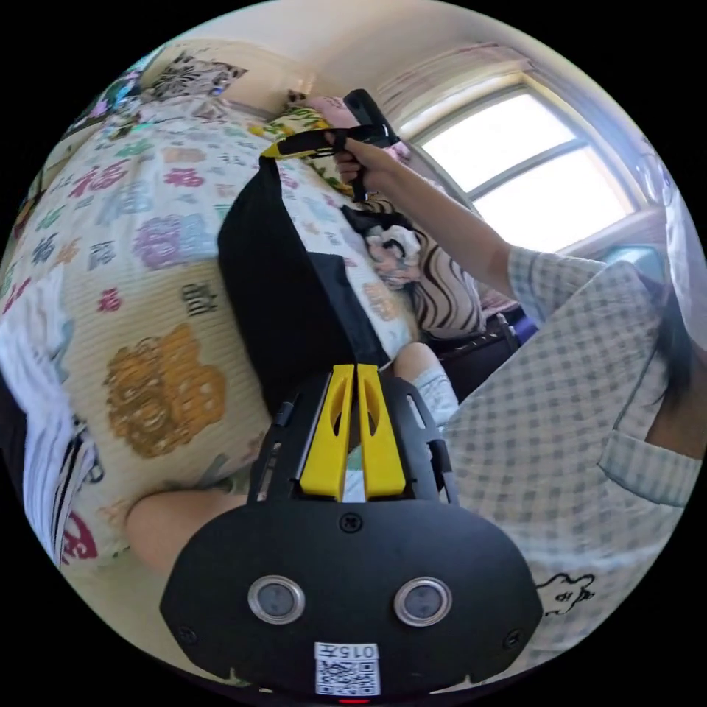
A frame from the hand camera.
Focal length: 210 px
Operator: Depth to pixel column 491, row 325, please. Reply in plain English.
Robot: Approximately 32.9 inches.
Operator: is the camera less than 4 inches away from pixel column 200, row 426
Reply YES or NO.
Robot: NO
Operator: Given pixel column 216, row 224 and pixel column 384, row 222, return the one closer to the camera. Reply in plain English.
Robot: Pixel column 216, row 224 is in front.
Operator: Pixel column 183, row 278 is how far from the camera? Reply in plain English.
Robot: Around 10.9 inches.
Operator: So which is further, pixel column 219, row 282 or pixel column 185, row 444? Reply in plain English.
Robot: pixel column 219, row 282
